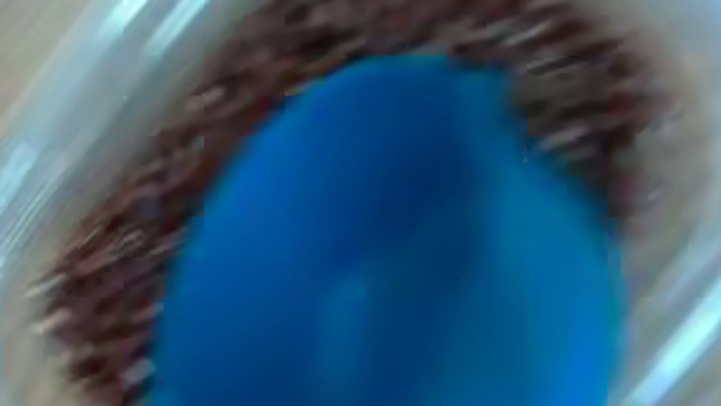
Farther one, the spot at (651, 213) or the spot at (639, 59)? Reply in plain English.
The spot at (651, 213) sits farther back.
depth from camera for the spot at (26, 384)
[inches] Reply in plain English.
Close to 8.5 inches.
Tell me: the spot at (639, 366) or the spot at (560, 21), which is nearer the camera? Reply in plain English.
It's the spot at (560, 21).
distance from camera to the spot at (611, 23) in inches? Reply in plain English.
Its depth is about 6.6 inches.
